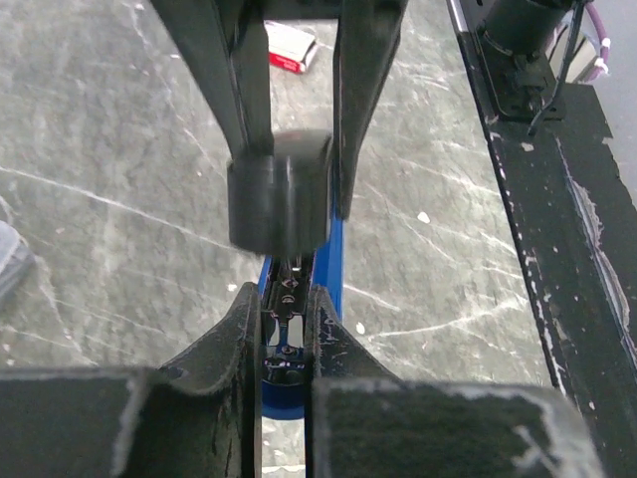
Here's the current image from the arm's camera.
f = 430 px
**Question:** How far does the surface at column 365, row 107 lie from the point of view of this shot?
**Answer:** Roughly 132 millimetres from the viewpoint.

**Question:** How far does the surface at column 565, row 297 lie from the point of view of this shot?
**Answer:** Roughly 333 millimetres from the viewpoint.

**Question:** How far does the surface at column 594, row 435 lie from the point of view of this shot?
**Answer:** Roughly 291 millimetres from the viewpoint.

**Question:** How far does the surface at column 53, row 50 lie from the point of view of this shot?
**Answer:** Roughly 372 millimetres from the viewpoint.

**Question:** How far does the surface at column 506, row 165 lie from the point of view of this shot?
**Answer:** Roughly 379 millimetres from the viewpoint.

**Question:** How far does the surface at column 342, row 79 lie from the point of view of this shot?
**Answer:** Roughly 126 millimetres from the viewpoint.

